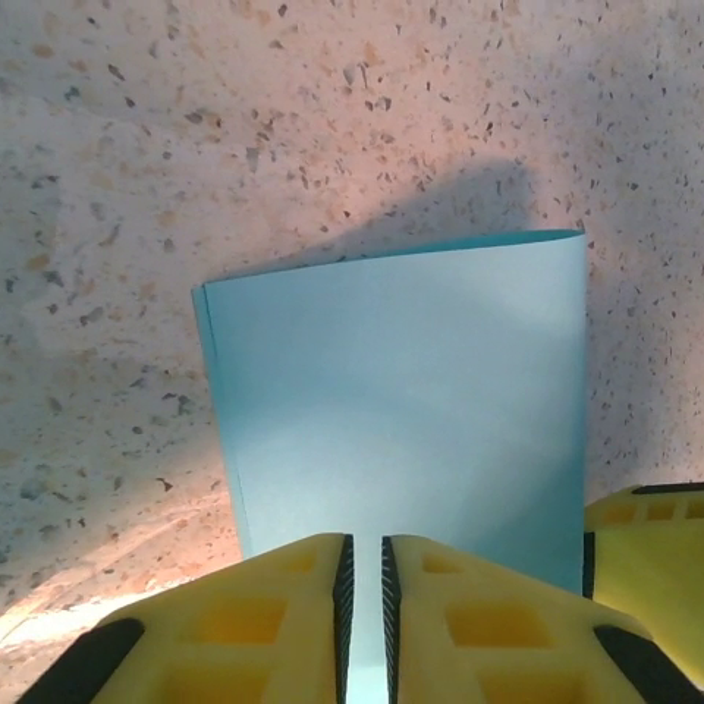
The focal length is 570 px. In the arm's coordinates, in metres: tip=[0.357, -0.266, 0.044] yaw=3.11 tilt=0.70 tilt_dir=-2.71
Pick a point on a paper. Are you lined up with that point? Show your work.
Paper: pixel (401, 395)
Where the gripper would land if lowered straight down: (286, 501)
Offset right in the picture ~ 0.015 m
Offset up in the picture ~ 0.023 m
Picture right, in the arm's axes = (cos(yaw), sin(yaw)) = (cos(3.11), sin(3.11)) = (-1.000, 0.032)
Picture up, in the arm's axes = (-sin(yaw), cos(yaw)) = (-0.032, -1.000)
Move = offset right * picture right + offset up * picture up = 0.015 * (-1.000, 0.032) + 0.023 * (-0.032, -1.000) = (-0.016, -0.023) m
Goal = tip + move = (0.357, -0.266) + (-0.016, -0.023) = (0.341, -0.289) m
Length of the move = sqrt((-0.016)**2 + (-0.023)**2) = 0.028 m
Lined up (within 0.02 m)? 0.028 >= 0.02, so no
